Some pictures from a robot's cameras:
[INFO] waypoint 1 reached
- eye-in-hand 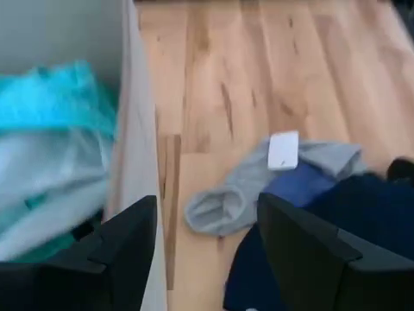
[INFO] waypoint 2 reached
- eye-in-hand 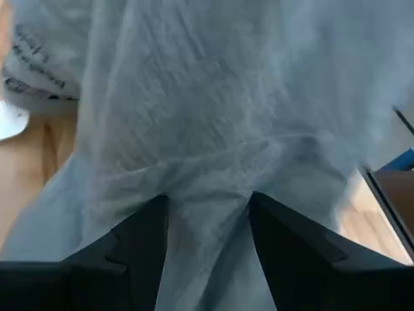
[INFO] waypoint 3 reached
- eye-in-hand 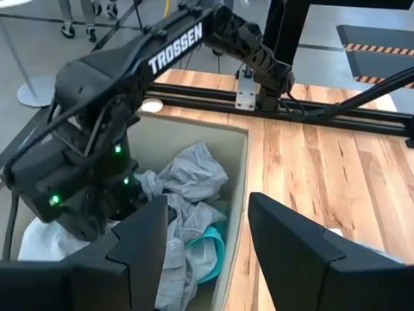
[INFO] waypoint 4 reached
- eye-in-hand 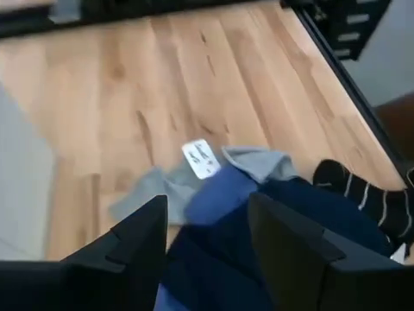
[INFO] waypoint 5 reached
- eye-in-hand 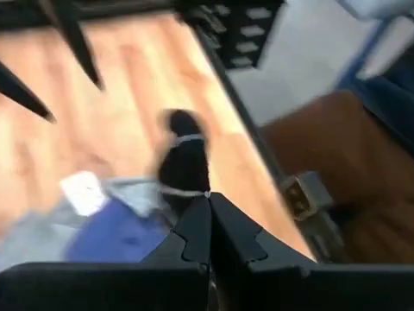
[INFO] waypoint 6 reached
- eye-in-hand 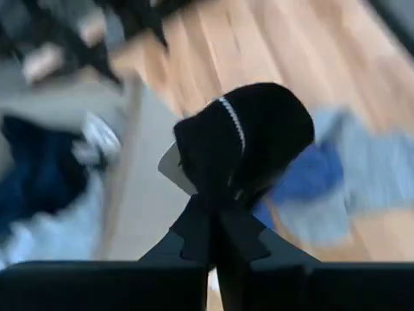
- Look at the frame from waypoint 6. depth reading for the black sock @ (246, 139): 10.2 cm
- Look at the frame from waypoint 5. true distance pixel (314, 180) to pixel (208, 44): 31.5 cm
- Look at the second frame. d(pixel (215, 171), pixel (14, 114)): 16.7 cm
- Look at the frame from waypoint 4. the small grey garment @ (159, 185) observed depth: 31.5 cm
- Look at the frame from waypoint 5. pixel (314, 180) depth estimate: 32.7 cm
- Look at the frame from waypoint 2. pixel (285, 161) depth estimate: 11.1 cm
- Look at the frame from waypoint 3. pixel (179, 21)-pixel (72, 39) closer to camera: pixel (179, 21)
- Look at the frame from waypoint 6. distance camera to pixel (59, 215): 29.2 cm
